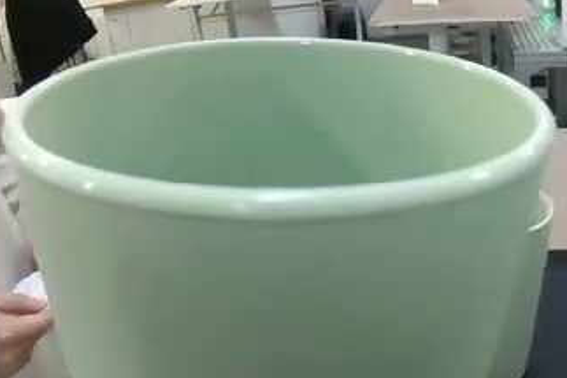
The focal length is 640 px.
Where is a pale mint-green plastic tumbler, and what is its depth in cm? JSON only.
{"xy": [279, 227], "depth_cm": 5.8}
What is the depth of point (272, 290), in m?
0.061
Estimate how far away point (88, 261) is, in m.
0.065
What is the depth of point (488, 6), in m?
2.215
